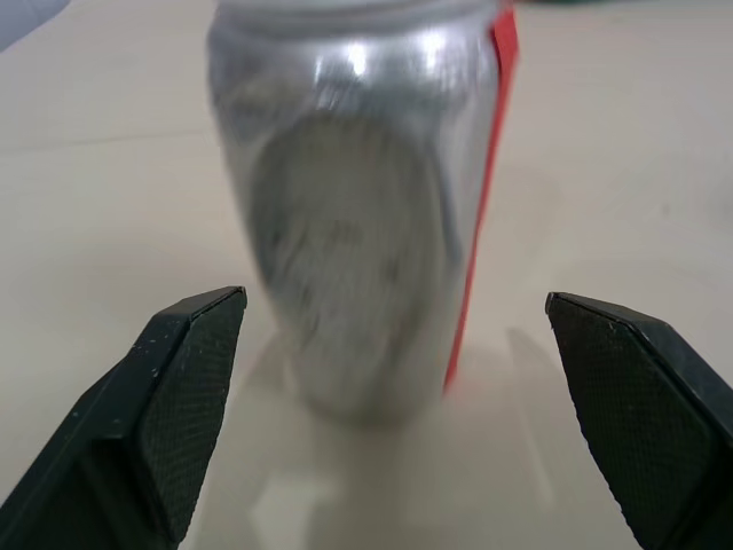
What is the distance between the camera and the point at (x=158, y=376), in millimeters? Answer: The point at (x=158, y=376) sits about 64 mm away.
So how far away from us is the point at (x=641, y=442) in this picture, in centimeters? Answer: The camera is 6.9 cm from the point at (x=641, y=442).
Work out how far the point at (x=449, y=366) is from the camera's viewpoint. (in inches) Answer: Maybe 4.5 in.
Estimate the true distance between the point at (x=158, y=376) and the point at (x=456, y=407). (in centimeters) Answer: It's about 7.6 cm.
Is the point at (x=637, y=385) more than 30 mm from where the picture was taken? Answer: yes
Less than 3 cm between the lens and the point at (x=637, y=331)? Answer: no
